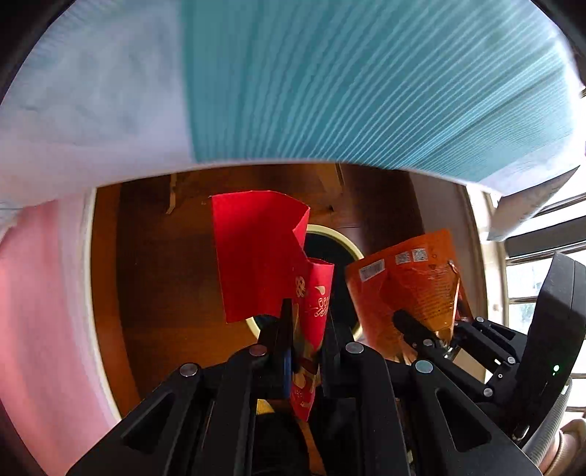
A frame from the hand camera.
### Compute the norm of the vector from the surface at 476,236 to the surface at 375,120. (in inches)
23.1

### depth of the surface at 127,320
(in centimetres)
42.8

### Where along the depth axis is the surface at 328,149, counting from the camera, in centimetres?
10.0

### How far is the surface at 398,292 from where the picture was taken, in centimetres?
14.7

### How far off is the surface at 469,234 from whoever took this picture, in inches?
18.7

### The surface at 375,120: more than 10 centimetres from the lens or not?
no

